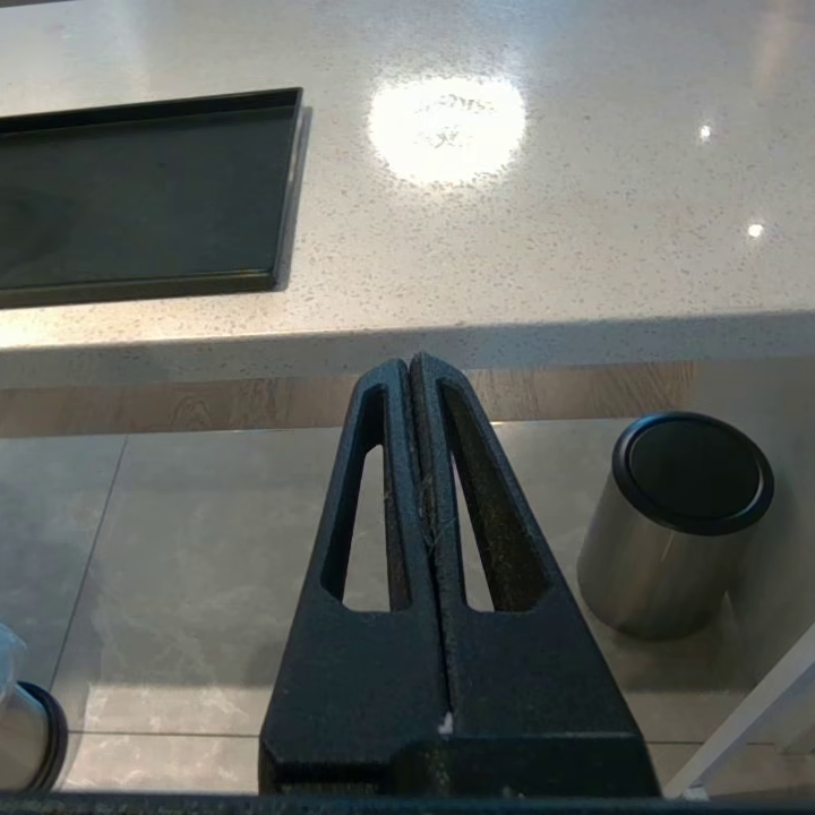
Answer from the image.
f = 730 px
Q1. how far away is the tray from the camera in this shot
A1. About 55.1 centimeters.

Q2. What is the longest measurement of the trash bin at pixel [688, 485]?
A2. It measures roughly 35.0 centimeters.

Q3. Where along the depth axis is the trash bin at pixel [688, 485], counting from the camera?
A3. Approximately 94.7 centimeters.

